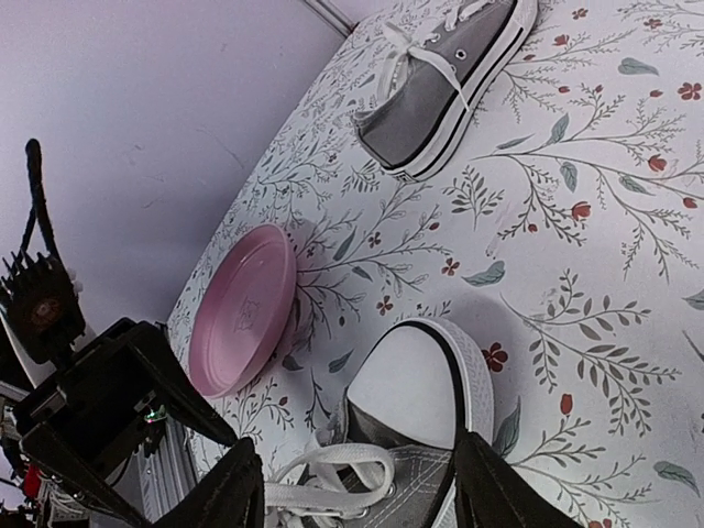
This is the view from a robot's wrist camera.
How much is the distance from the surface at (563,77) to the surface at (233,356) (cm)? Round it.
~39 cm.

Can you tell how far the surface at (563,77) is from the camera (cm)? Round it.
~22 cm.

Tell me if the surface at (605,452) is beyond 5 cm from the camera. Reply YES or NO.
YES.

How far is the surface at (320,512) from me, looking through this camera (cm)? Round it.
~14 cm.

Compute the norm of the vector from the surface at (320,512) to the surface at (410,119). Answer in cm. Round it.
~25 cm.

In terms of distance from the camera, does the surface at (166,397) exceed the surface at (233,356)? Reply YES or NO.
NO.

Need the closer of the surface at (230,242) and the surface at (410,119) to the camera.
The surface at (410,119).

